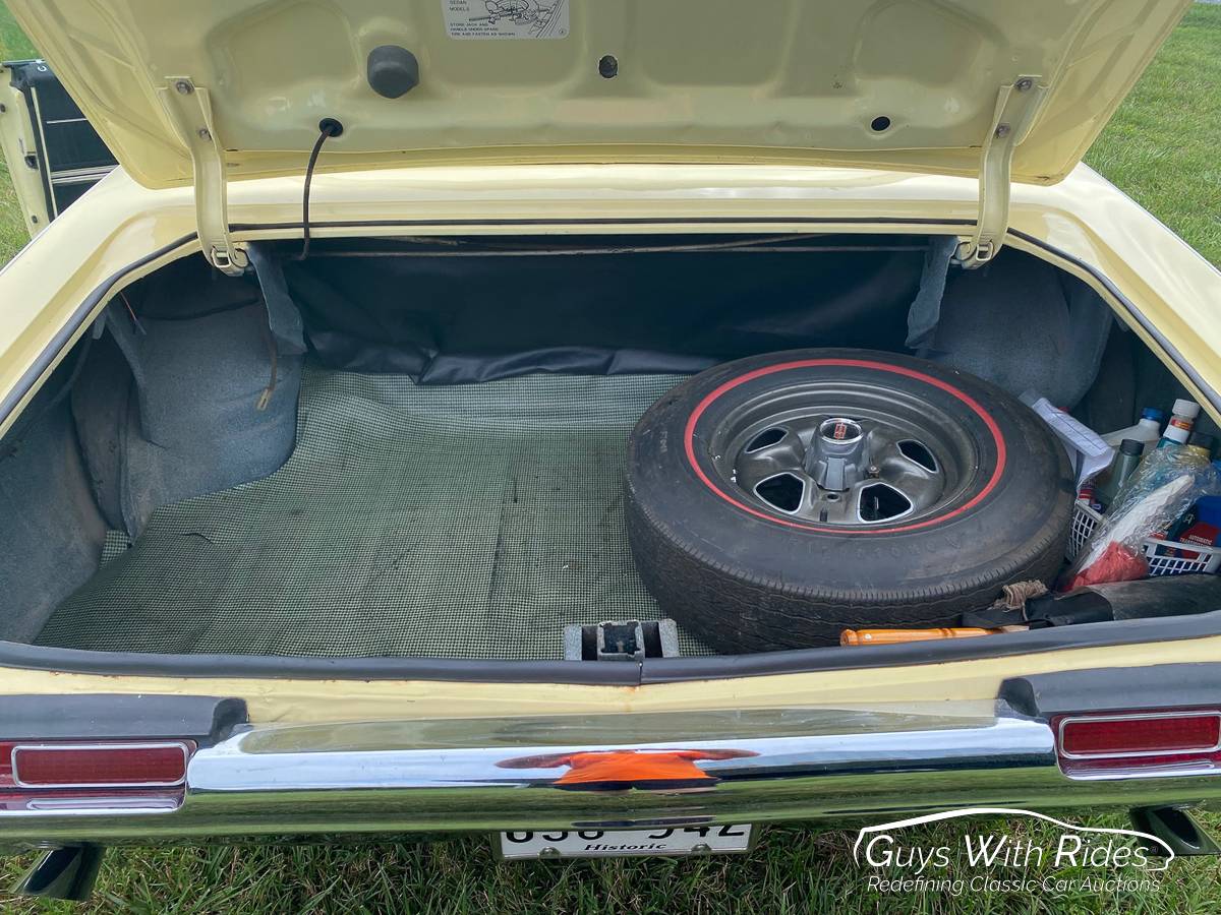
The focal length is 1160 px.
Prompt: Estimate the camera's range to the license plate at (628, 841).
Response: I'd estimate 145 centimeters.

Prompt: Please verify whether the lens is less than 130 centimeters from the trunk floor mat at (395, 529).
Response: Nope.

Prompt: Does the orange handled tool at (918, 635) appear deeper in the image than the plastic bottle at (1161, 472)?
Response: Nope.

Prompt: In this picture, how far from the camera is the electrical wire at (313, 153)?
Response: The depth is 165 centimeters.

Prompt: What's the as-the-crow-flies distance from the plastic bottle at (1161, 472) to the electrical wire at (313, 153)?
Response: The distance is about 131 centimeters.

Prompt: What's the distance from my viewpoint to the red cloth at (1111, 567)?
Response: Somewhere near 163 centimeters.

